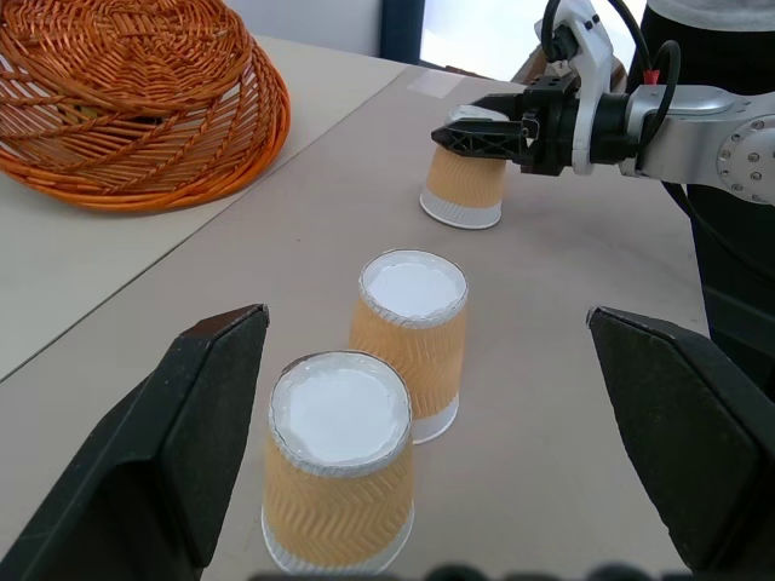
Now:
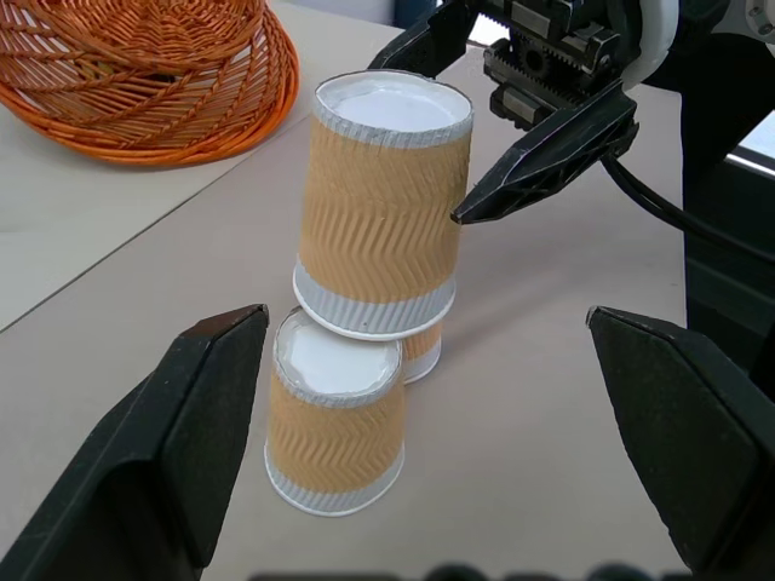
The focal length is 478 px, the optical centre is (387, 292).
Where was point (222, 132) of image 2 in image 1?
[211, 173]
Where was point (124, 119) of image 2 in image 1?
[107, 163]
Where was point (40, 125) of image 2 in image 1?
[18, 173]
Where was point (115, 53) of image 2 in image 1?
[97, 97]
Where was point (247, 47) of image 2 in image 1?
[236, 85]
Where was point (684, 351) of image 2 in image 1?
on the gripper
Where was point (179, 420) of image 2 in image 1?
on the gripper
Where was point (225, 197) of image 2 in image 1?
[217, 242]
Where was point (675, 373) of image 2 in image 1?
on the gripper
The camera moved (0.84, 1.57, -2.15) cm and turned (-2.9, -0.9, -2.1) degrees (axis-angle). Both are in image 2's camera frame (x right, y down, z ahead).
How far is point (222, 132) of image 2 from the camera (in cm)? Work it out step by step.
Same point in image 1: (211, 173)
Lens distortion: small
Corrected for the turn = (211, 173) rotated by (2.9, 0.9, 2.1) degrees = (222, 141)
Shift in y = 141 − 132 = 9 px, too small to triangulate
Estimated depth ≈ 41.2 cm
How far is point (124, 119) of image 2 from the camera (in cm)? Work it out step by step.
Same point in image 1: (107, 163)
Lens distortion: small
Corrected for the turn = (107, 163) rotated by (2.9, 0.9, 2.1) degrees = (118, 128)
Shift in y = 128 − 119 = 9 px, too small to triangulate
Estimated depth ≈ 37.0 cm
